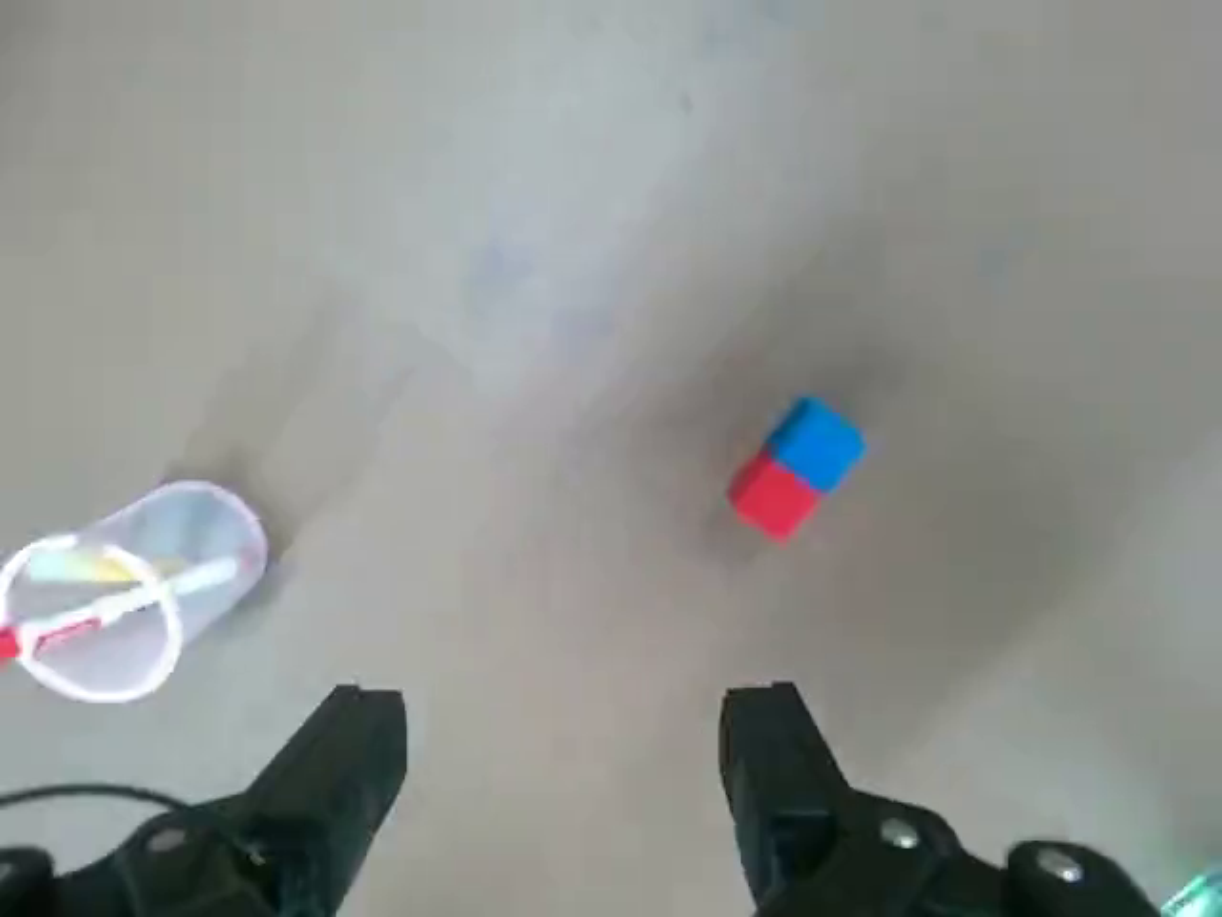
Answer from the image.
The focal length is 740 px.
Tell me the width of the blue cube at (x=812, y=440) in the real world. 1.7 inches.
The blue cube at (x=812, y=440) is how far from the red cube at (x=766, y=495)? 1.5 inches.
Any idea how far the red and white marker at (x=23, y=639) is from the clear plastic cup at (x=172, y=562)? 2.8 inches.
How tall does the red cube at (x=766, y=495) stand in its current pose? 1.4 inches.
